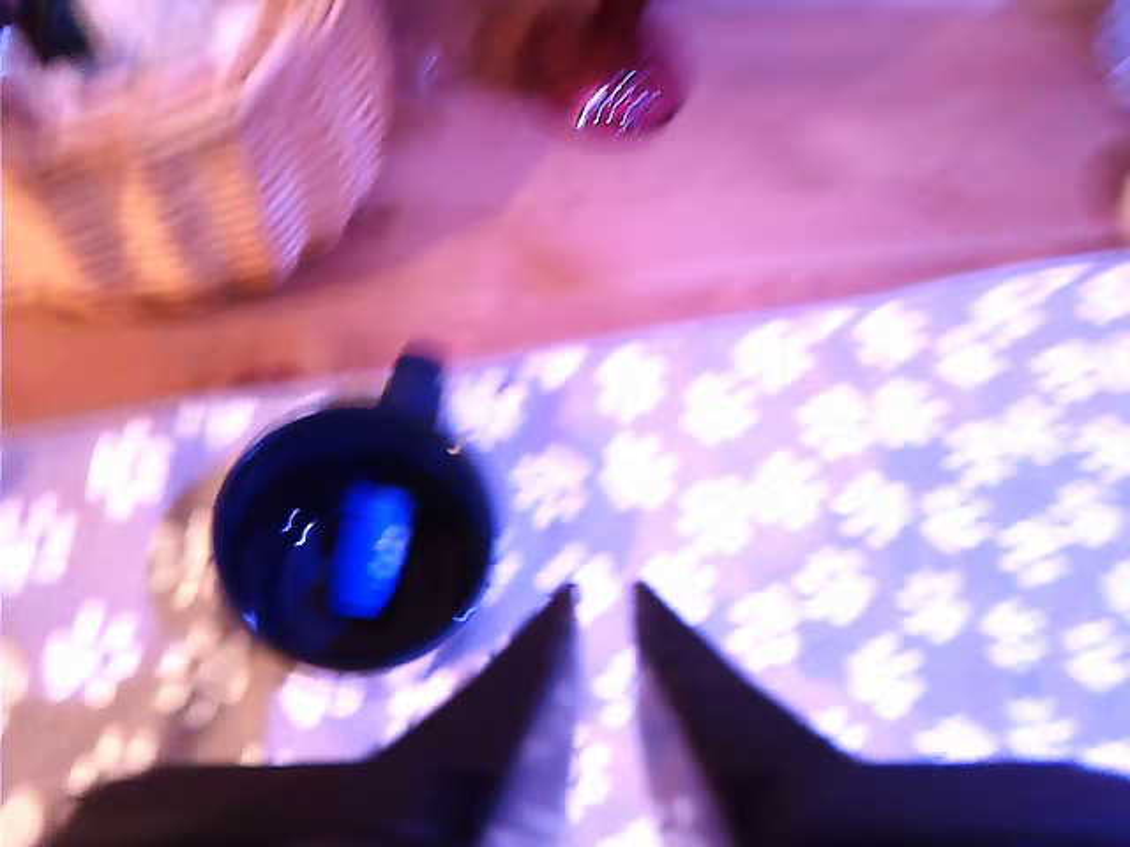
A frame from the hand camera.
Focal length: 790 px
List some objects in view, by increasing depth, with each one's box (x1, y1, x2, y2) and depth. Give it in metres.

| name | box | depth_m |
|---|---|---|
| wicker basket | [4, 0, 390, 312] | 0.265 |
| dark blue mug | [214, 351, 498, 671] | 0.295 |
| floral tablecloth | [0, 254, 1130, 847] | 0.369 |

